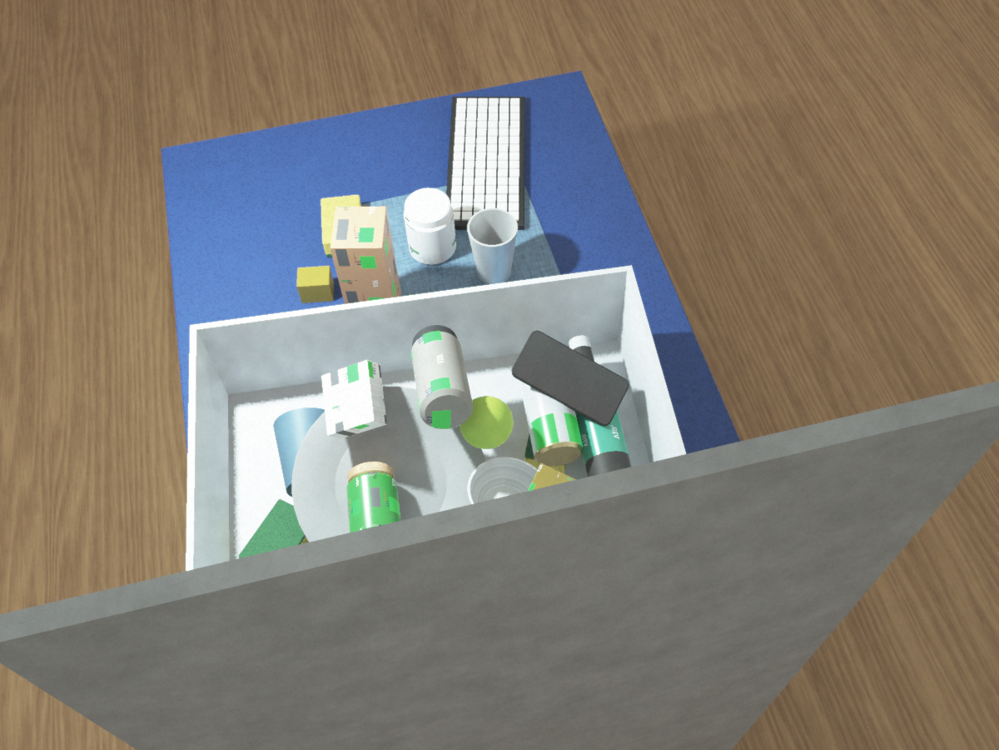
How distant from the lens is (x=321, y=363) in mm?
1415

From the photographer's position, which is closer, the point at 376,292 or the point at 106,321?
the point at 376,292

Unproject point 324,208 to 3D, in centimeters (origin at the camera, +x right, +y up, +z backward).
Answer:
(-28.3, 26.8, -158.8)

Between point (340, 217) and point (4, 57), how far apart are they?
2.189 meters

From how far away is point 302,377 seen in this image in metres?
1.436

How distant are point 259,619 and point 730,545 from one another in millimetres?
407

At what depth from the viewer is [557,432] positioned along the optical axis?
128.2 cm

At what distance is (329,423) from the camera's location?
4.136 feet

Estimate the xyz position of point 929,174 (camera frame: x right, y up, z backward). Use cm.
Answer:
(115.7, 53.9, -264.4)

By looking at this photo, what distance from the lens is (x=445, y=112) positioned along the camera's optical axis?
1755mm

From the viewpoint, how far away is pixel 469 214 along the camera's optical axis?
1601 mm

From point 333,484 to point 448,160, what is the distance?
0.650 meters

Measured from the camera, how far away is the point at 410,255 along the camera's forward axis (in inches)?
62.18

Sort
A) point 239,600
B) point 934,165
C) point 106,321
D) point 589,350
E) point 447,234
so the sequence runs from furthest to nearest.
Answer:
point 934,165 > point 106,321 > point 447,234 > point 589,350 > point 239,600

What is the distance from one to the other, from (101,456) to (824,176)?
1965 millimetres

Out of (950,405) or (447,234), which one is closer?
(950,405)

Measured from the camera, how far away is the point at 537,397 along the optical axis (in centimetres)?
131.5
